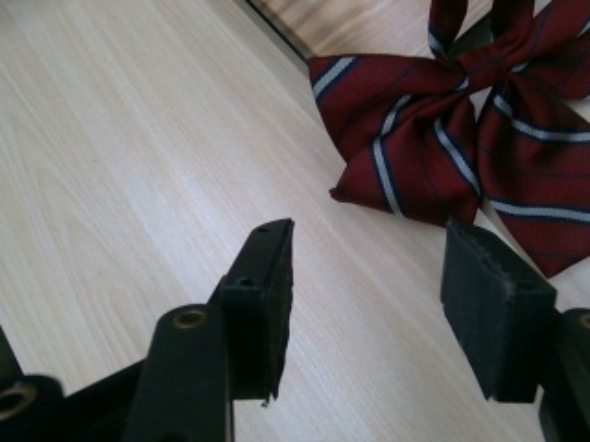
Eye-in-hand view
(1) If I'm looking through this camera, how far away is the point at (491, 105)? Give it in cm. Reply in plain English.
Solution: That's 15.9 cm.
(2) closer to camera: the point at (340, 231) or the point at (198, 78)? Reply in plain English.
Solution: The point at (340, 231) is in front.
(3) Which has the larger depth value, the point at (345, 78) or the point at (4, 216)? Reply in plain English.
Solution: Farther: the point at (4, 216)
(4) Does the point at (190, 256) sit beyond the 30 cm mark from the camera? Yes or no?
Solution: No.
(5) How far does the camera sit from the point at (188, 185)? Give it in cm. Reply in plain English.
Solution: Depth: 22.8 cm.
